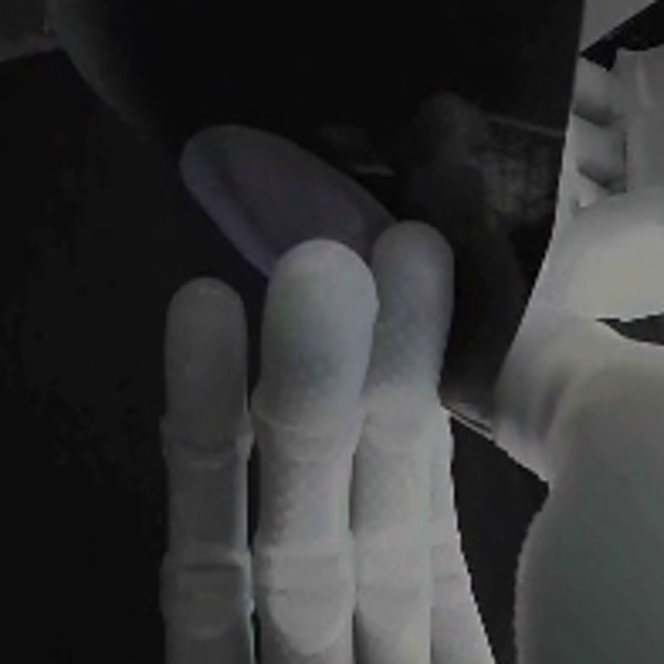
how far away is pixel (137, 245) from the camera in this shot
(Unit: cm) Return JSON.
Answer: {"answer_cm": 51.0}
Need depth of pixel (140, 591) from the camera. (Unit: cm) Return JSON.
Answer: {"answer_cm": 42.7}
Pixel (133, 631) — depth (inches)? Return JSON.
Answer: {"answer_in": 16.3}
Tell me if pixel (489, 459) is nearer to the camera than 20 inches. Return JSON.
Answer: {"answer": false}
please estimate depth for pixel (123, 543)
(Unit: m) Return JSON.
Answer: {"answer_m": 0.435}
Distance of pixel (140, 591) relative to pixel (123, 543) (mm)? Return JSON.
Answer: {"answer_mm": 41}
